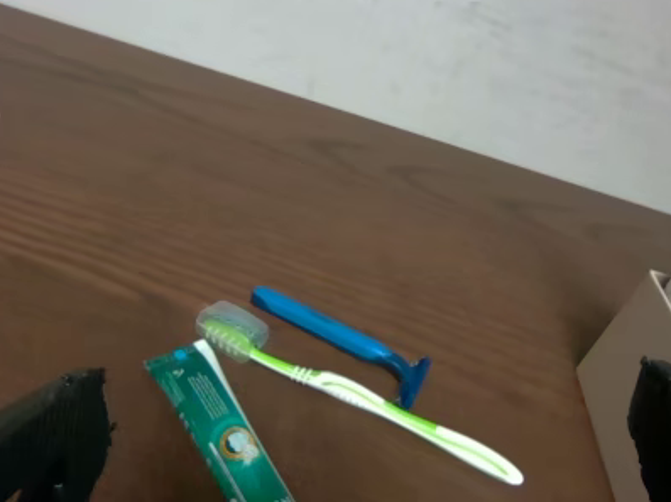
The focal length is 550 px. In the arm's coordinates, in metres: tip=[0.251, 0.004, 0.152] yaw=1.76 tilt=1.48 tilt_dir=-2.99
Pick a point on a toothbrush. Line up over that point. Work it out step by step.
Toothbrush: pixel (222, 333)
Spot straight below the gripper: below the picture
Error right in the picture ≈ -0.026 m
Error up in the picture ≈ 0.148 m
Picture right, in the arm's axes = (cos(yaw), sin(yaw)) = (cos(1.76), sin(1.76)) = (-0.188, 0.982)
Picture up, in the arm's axes = (-sin(yaw), cos(yaw)) = (-0.982, -0.188)
Move = error right × picture right + error up × picture up = -0.026 × (-0.188, 0.982) + 0.148 × (-0.982, -0.188) = (-0.140, -0.053) m
Target = tip + move = (0.251, 0.004) + (-0.140, -0.053) = (0.111, -0.049) m
Length of the move = √((-0.140)² + (-0.053)²) = 0.150 m
Lined up before moving (within 0.02 m)? 0.150 ≥ 0.02, so no
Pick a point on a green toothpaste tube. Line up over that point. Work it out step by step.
Green toothpaste tube: pixel (188, 374)
Spot straight below the gripper: below the picture
Error right in the picture ≈ -0.036 m
Error up in the picture ≈ 0.119 m
Picture right, in the arm's axes = (cos(yaw), sin(yaw)) = (cos(1.76), sin(1.76)) = (-0.188, 0.982)
Picture up, in the arm's axes = (-sin(yaw), cos(yaw)) = (-0.982, -0.188)
Move = error right × picture right + error up × picture up = -0.036 × (-0.188, 0.982) + 0.119 × (-0.982, -0.188) = (-0.110, -0.058) m
Target = tip + move = (0.251, 0.004) + (-0.110, -0.058) = (0.141, -0.054) m
Length of the move = √((-0.110)² + (-0.058)²) = 0.124 m
Lined up before moving (within 0.02 m)? 0.124 ≥ 0.02, so no
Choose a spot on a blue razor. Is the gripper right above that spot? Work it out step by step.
Blue razor: pixel (274, 301)
Spot straight below the gripper: below the picture
Error right in the picture ≈ -0.001 m
Error up in the picture ≈ 0.182 m
Picture right, in the arm's axes = (cos(yaw), sin(yaw)) = (cos(1.76), sin(1.76)) = (-0.188, 0.982)
Picture up, in the arm's axes = (-sin(yaw), cos(yaw)) = (-0.982, -0.188)
Move = error right × picture right + error up × picture up = -0.001 × (-0.188, 0.982) + 0.182 × (-0.982, -0.188) = (-0.179, -0.035) m
Target = tip + move = (0.251, 0.004) + (-0.179, -0.035) = (0.072, -0.031) m
Length of the move = √((-0.179)² + (-0.035)²) = 0.182 m
Lined up (within 0.02 m)? 0.182 ≥ 0.02, so no
